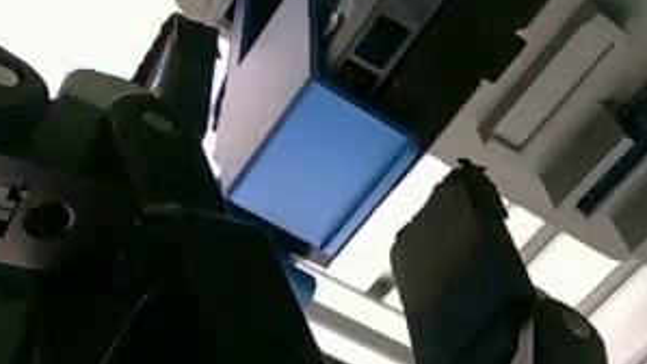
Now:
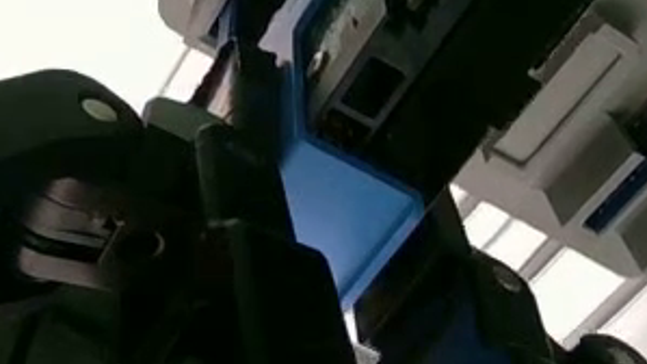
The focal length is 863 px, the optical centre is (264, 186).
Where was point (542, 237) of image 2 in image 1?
[540, 222]
